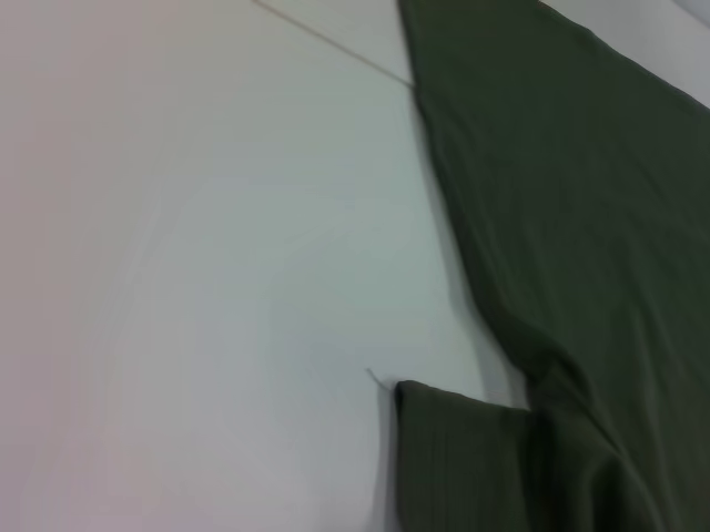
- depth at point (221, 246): 0.247m
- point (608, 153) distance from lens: 0.498m
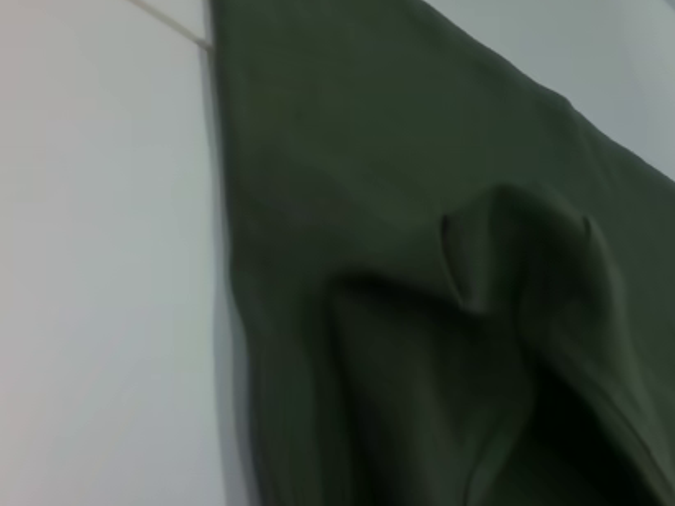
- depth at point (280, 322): 0.263m
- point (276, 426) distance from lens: 0.239m
